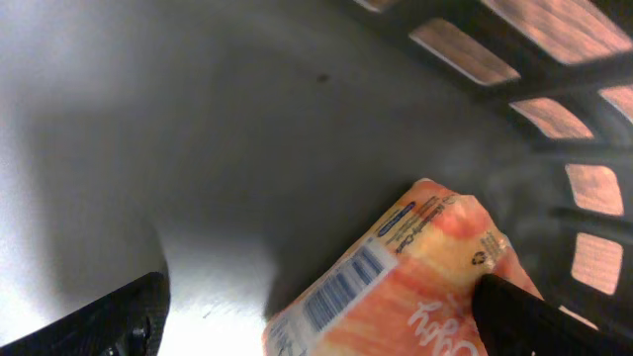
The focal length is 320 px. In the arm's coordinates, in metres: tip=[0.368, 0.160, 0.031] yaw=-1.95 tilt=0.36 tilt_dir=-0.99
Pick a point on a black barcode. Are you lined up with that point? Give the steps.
Black barcode: pixel (361, 268)
Spot straight below the gripper: (315, 292)
Gap right in the picture ~ 0.012 m
Gap up in the picture ~ 0.009 m
Picture right, in the arm's axes = (cos(yaw), sin(yaw)) = (cos(-1.95), sin(-1.95)) = (-0.370, -0.929)
Picture up, in the arm's axes = (-sin(yaw), cos(yaw)) = (0.929, -0.370)
Move = gap right * picture right + gap up * picture up = 0.012 * (-0.370, -0.929) + 0.009 * (0.929, -0.370) = (0.004, -0.014) m
Goal = tip + move = (0.368, 0.160) + (0.004, -0.014) = (0.372, 0.146) m
Length of the move = sqrt(0.004**2 + (-0.014)**2) = 0.015 m
Lined up (within 0.02 m)? 0.015 < 0.02, so yes
